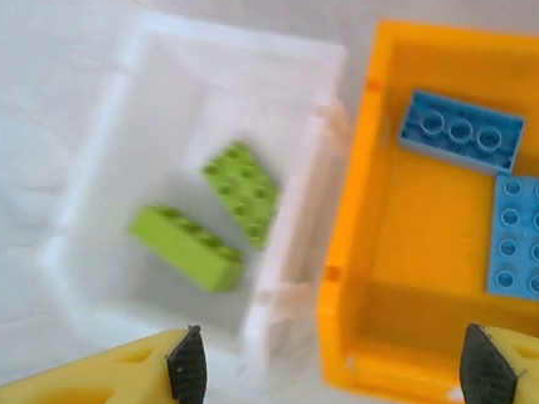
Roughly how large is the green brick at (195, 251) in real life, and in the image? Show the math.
Real span ~ 6.9 cm
Edges: (138, 213), (237, 280)
Apparent span = sqrt((237 - 138)**2 + (280 - 213)**2) = 120 px
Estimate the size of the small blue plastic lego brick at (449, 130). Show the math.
Real span ~ 6.4 cm
Edges: (404, 118), (517, 149)
Apparent span = sqrt((517 - 404)**2 + (149 - 118)**2) = 117 px
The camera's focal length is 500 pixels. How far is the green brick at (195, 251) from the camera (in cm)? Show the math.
Distance from the camera = focal length * real span / apparent span = 500 * 6.9 / 120 = 28.8 cm
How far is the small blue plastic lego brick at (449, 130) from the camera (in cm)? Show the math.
Distance from the camera = focal length * real span / apparent span = 500 * 6.4 / 117 = 27.4 cm
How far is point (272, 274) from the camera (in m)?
0.22
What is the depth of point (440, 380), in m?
0.23
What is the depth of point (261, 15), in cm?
34.4
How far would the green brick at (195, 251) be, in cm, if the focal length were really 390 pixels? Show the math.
Distance from the camera = focal length * real span / apparent span = 390 * 6.9 / 120 = 22.4 cm
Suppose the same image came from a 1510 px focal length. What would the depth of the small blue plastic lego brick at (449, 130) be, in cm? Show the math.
Distance from the camera = focal length * real span / apparent span = 1510 * 6.4 / 117 = 82.6 cm
